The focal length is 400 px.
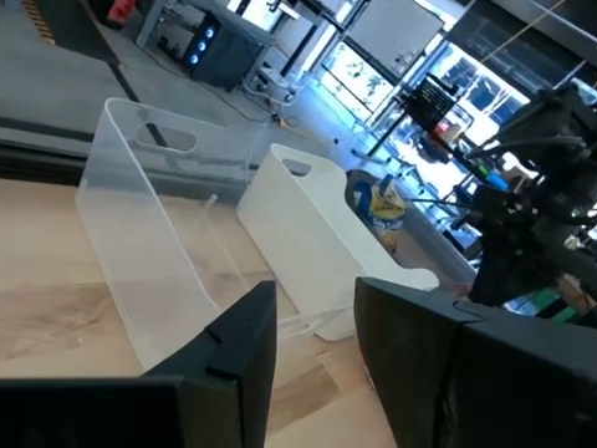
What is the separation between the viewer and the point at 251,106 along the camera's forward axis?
11.415ft

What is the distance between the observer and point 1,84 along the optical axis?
5.369 ft

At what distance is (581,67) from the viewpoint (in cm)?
367.7

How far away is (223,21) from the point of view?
285.8 cm

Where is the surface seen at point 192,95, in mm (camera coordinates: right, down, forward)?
(-758, -911, 2822)

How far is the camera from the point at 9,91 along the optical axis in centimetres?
162.7

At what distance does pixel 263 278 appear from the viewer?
0.376 metres

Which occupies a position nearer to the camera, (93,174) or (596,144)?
(93,174)

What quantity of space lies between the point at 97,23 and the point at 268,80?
4.836 ft

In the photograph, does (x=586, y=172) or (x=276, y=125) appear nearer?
(x=586, y=172)

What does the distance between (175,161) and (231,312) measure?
29.8 centimetres

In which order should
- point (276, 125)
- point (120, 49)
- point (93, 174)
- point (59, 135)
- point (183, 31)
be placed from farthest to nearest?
point (276, 125)
point (183, 31)
point (120, 49)
point (59, 135)
point (93, 174)

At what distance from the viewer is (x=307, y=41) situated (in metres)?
3.710

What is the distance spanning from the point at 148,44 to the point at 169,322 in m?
3.202

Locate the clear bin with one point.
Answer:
[143,224]

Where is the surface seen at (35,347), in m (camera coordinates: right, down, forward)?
(-0.138, 0.065, 0.202)

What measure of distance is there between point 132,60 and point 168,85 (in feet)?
0.913

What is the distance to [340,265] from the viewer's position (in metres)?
0.345
